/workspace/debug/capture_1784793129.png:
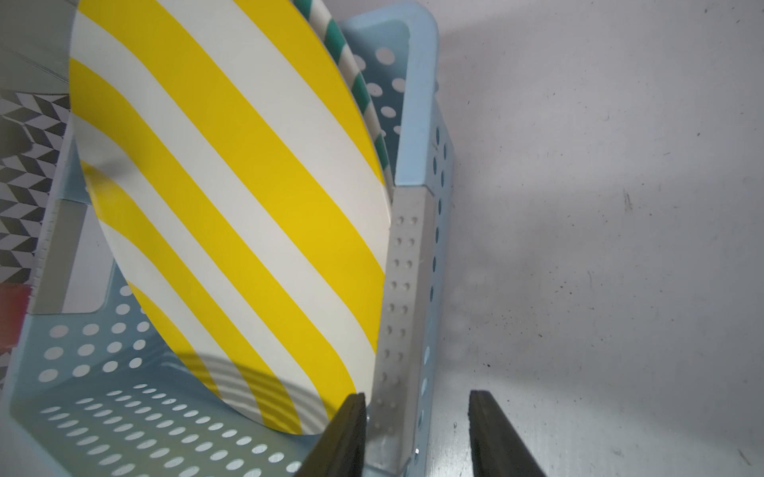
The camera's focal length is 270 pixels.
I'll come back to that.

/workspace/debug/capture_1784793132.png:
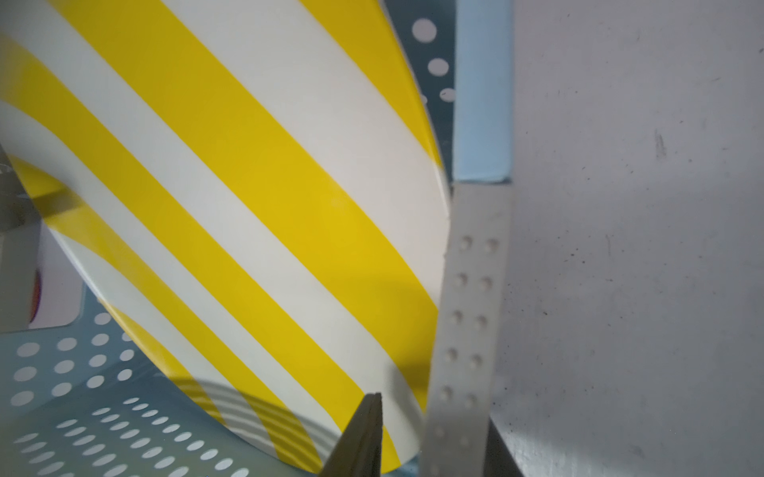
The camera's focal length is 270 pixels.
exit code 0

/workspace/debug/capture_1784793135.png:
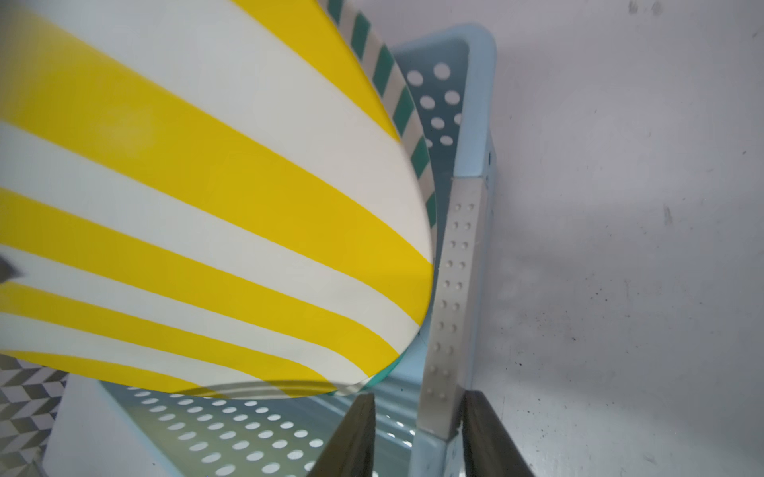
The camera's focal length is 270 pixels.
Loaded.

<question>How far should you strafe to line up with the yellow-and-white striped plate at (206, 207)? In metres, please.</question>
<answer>0.061 m left</answer>
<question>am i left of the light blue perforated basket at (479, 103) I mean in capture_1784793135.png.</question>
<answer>Yes</answer>
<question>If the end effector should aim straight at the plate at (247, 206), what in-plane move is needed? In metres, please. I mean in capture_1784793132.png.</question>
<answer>0.056 m left / 0.054 m up</answer>
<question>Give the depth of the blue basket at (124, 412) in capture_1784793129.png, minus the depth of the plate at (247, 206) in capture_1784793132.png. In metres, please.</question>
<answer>0.093 m</answer>
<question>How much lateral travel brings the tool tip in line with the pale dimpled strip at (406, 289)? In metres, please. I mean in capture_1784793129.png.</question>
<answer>0.005 m right</answer>
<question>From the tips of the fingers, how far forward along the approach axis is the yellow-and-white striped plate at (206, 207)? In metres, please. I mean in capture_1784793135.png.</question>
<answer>0.020 m</answer>
